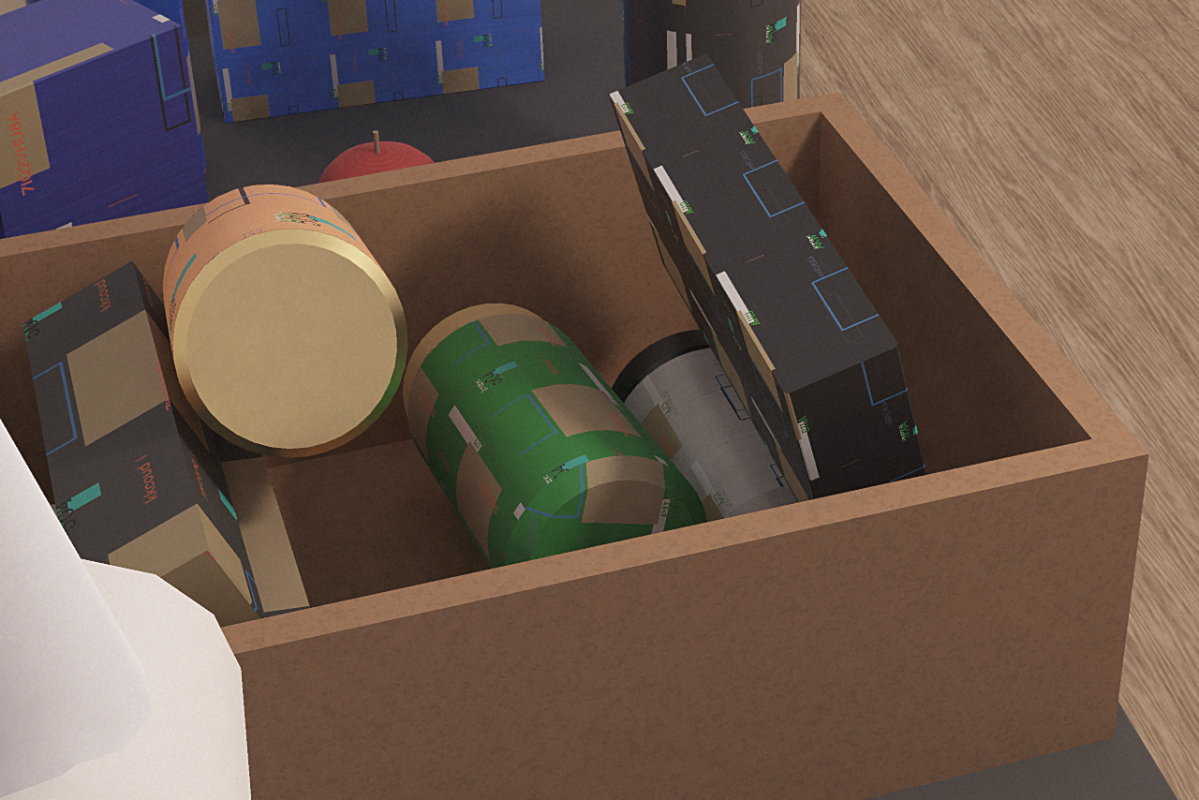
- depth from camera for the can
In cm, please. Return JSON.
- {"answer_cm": 72.7}
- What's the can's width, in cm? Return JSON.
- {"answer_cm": 7.2}
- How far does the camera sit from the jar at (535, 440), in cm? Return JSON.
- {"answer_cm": 78.0}
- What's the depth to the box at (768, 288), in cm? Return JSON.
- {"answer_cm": 73.7}
